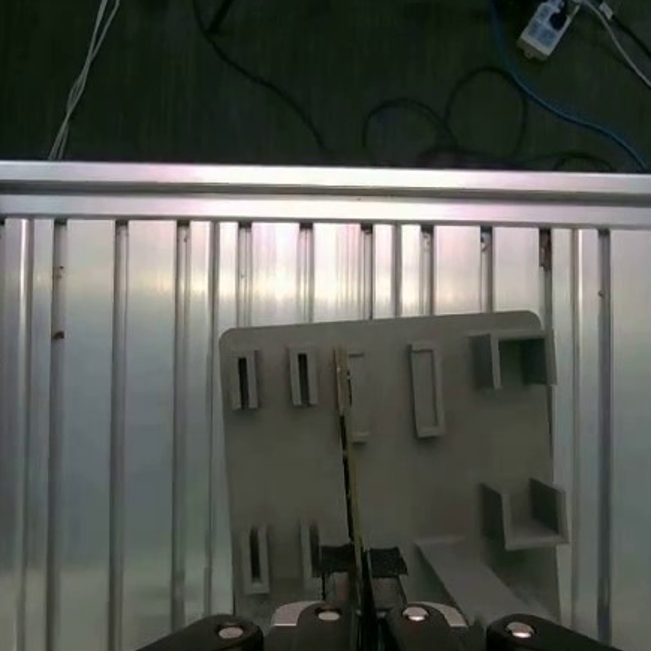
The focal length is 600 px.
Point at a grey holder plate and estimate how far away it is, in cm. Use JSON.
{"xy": [449, 389], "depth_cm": 38.0}
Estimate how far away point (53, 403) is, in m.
0.382
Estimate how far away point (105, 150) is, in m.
1.222
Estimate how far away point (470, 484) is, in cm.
37.8
